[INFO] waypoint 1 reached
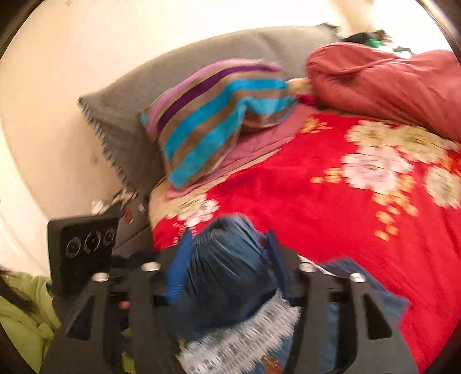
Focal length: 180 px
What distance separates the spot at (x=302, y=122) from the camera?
56.7 cm

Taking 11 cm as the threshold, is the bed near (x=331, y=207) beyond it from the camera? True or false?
True

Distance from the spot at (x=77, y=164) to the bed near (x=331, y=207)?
116.9 cm

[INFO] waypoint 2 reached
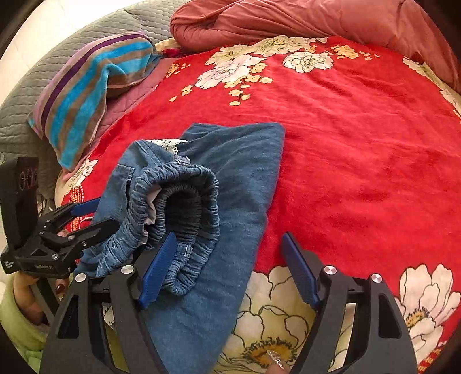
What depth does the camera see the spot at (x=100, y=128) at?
45.3 cm

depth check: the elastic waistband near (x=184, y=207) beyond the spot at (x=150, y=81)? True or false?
False

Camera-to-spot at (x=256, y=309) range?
8.9 cm

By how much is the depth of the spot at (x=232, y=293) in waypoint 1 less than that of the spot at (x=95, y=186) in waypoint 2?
13.7 cm

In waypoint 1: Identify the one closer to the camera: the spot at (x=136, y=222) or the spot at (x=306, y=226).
The spot at (x=306, y=226)

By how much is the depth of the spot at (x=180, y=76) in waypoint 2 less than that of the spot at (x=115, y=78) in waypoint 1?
24.9 cm

